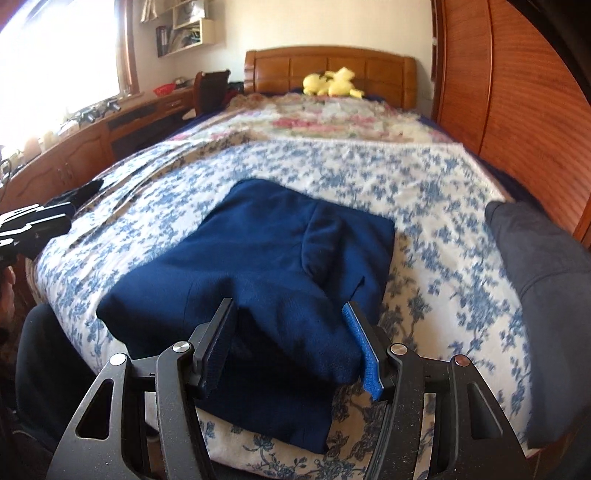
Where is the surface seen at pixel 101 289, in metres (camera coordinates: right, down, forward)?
(-0.282, 0.069, 0.248)

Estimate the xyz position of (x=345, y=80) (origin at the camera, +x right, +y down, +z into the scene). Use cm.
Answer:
(42.5, -123.1, 134.5)

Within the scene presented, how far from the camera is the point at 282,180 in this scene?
50.0cm

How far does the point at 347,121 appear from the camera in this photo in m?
1.018

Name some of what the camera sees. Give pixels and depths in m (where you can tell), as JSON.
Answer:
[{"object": "bed", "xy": [435, 177], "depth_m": 0.477}, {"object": "folded blue garment", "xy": [265, 265]}]

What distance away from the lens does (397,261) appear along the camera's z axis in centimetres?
29.0

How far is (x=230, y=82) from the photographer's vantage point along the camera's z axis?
62.02 inches

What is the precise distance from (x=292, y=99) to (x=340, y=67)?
1.818 feet

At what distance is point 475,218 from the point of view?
13.27 inches

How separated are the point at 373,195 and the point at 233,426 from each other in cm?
43.8

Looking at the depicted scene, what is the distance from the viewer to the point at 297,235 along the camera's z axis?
0.270m

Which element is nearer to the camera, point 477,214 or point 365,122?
point 477,214

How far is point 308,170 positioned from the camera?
533 mm

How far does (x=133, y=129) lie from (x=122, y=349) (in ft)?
5.197

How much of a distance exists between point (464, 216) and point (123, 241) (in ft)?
2.165

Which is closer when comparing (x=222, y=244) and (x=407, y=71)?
(x=222, y=244)

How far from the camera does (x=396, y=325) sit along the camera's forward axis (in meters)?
0.207

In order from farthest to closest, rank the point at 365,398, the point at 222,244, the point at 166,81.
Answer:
1. the point at 166,81
2. the point at 222,244
3. the point at 365,398
